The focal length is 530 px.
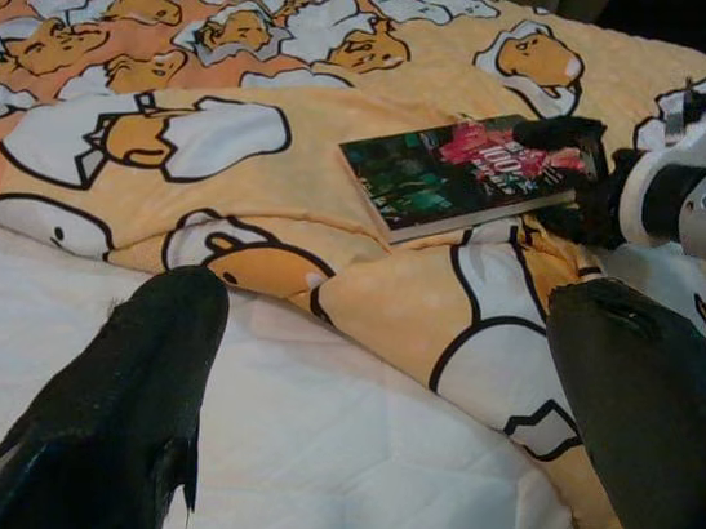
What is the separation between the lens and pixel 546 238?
0.403 metres

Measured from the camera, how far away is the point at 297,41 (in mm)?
688

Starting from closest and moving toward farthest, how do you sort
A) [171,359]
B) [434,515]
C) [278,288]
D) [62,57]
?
[171,359] → [434,515] → [278,288] → [62,57]

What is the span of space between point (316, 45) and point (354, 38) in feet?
0.178

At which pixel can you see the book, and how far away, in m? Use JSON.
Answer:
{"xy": [469, 172], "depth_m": 0.458}

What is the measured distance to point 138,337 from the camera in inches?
2.81

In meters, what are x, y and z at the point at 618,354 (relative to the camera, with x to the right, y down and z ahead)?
(0.040, 0.013, 0.079)

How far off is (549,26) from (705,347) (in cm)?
77.2

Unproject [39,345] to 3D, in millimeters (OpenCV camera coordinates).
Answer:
(-216, 56, 356)

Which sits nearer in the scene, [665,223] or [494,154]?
[665,223]

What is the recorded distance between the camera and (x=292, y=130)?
48.0cm

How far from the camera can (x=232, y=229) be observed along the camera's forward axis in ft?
1.234

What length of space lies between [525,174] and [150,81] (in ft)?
1.440

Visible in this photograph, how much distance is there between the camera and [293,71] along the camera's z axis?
0.623 metres

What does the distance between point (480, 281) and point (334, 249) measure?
10.0cm

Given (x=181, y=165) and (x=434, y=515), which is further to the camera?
(x=181, y=165)

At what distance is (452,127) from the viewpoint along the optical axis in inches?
20.21

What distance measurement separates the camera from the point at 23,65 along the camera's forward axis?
64.6 cm
